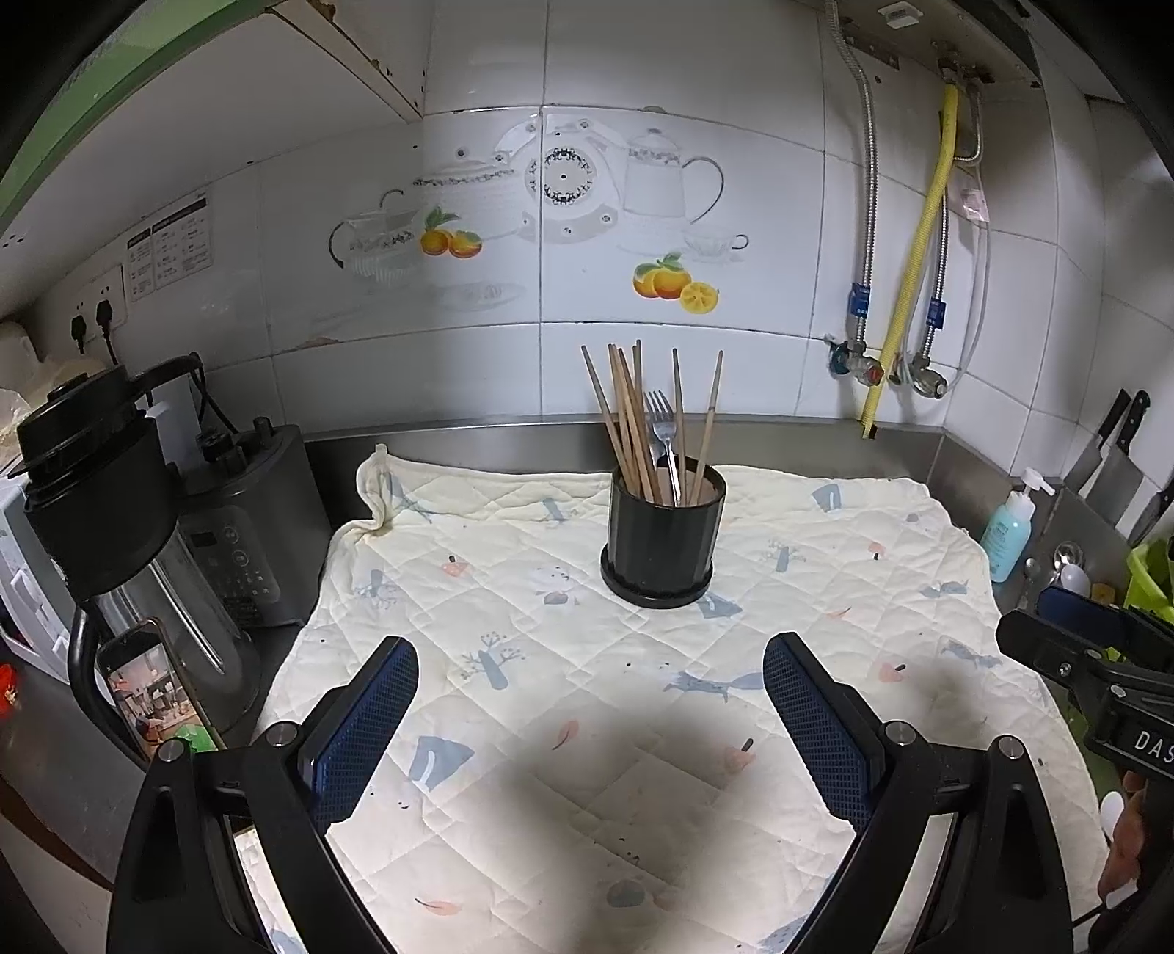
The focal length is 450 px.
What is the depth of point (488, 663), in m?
0.353
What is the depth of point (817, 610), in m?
0.406
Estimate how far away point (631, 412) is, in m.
0.420
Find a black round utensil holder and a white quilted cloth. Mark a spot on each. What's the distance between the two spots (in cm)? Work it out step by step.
Black round utensil holder: at (658, 555), depth ≈ 38.5 cm
White quilted cloth: at (569, 787), depth ≈ 26.5 cm
Difference across the image ≈ 16.5 cm
Depth difference = 38.5 - 26.5 = 12.0 cm
Straight-line distance = √(difference across the image² + depth difference²) = √(16.5² + 12.0²) = 20.4 cm
